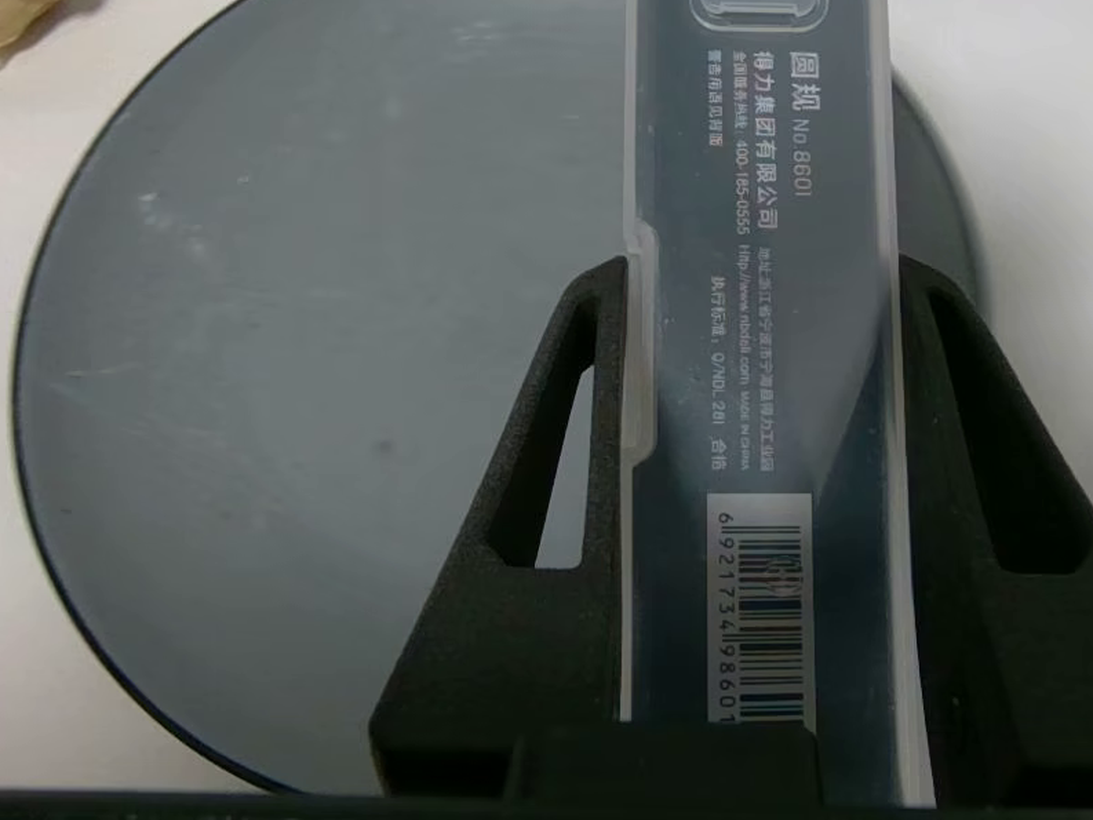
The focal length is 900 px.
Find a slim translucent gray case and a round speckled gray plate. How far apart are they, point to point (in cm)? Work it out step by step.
Slim translucent gray case: at (768, 574), depth ≈ 11.6 cm
Round speckled gray plate: at (339, 208), depth ≈ 24.3 cm
Gap in the image plane ≈ 12.2 cm
Depth gap = 24.3 - 11.6 = 12.7 cm
Distance = √(gap in the image plane² + depth gap²) = √(12.2² + 12.7²) = 17.6 cm
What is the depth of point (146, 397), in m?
0.215
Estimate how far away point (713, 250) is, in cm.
12.2
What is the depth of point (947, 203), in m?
0.244
